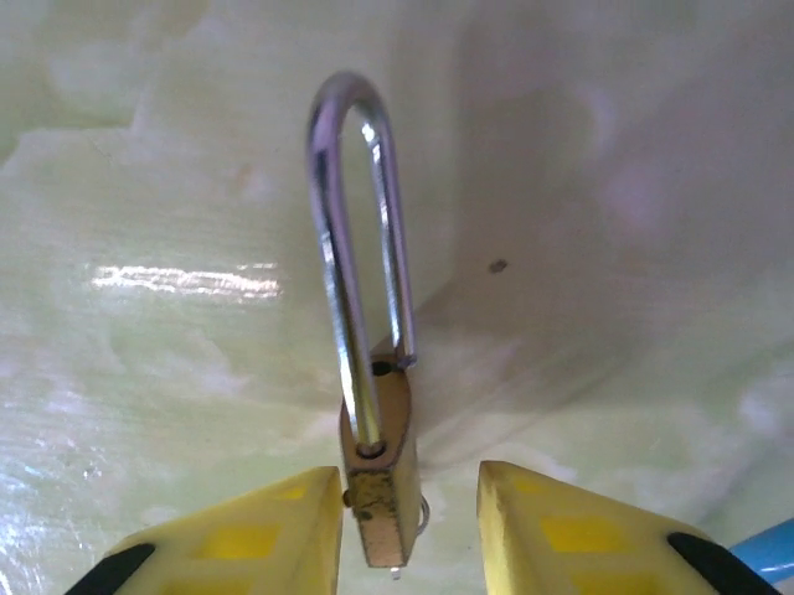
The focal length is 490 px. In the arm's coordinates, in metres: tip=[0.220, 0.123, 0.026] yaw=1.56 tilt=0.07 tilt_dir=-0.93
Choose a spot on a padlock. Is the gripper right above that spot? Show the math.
Padlock: at (379, 477)
Spot straight below the gripper: (409, 487)
Gap right in the picture ≈ -0.005 m
Gap up in the picture ≈ 0.012 m
Picture right, in the arm's axes = (cos(yaw), sin(yaw)) = (cos(1.56), sin(1.56)) = (0.011, 1.000)
Picture up, in the arm's axes = (-sin(yaw), cos(yaw)) = (-1.000, 0.011)
Move = gap right × picture right + gap up × picture up = -0.005 × (0.011, 1.000) + 0.012 × (-1.000, 0.011) = (-0.012, -0.005) m
New position = tip + move = (0.220, 0.123) + (-0.012, -0.005) = (0.208, 0.118) m
Length of the move = √((-0.012)² + (-0.005)²) = 0.013 m
Lined up (within 0.02 m)? 0.013 < 0.02, so yes
